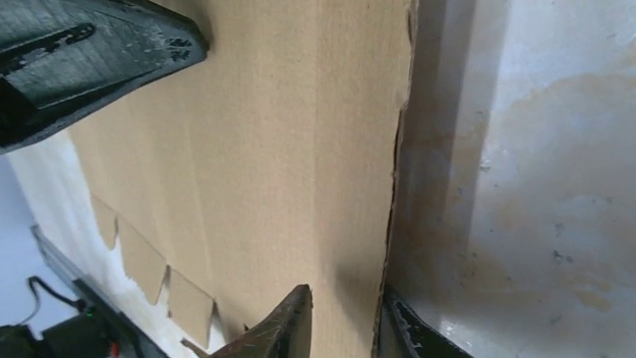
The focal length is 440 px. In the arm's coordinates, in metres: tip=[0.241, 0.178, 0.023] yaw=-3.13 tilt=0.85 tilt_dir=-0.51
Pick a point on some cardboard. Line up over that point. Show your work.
Cardboard: at (237, 158)
Where the gripper would land: (357, 285)
Error right in the picture ≈ -0.070 m
Error up in the picture ≈ 0.030 m
Picture right, in the arm's axes = (cos(yaw), sin(yaw)) = (cos(-3.13), sin(-3.13)) = (-1.000, -0.012)
Picture up, in the arm's axes = (-sin(yaw), cos(yaw)) = (0.012, -1.000)
Move = error right × picture right + error up × picture up = -0.070 × (-1.000, -0.012) + 0.030 × (0.012, -1.000) = (0.070, -0.029) m
Goal = tip + move = (0.241, 0.178) + (0.070, -0.029) = (0.311, 0.149) m
Distance to move = √(0.070² + (-0.029)²) = 0.076 m
Lined up to begin with (within 0.02 m)? 0.076 ≥ 0.02, so no
